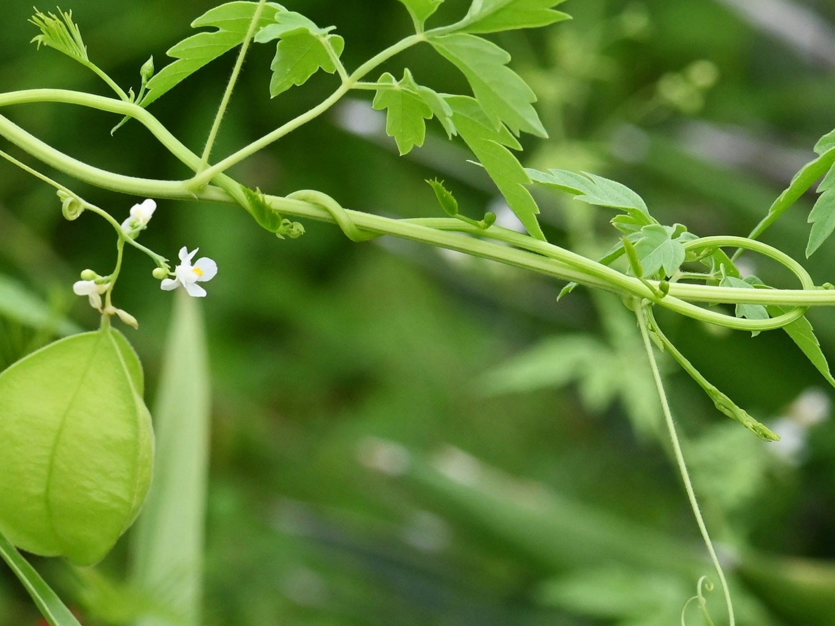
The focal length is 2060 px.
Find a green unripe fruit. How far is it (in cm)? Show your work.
Position in the image: (63, 447)
Edge pixels: (38, 553), (90, 333)
Apparent span = √((90 - 38)² + (553 - 333)²) = 226 px
Real span ≈ 3.2 cm
Depth = focal length · real span / apparent span = 2060 · 3.2 / 226 = 29.2 cm
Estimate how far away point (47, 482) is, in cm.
28.9
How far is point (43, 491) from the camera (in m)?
0.290
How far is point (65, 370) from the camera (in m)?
0.287
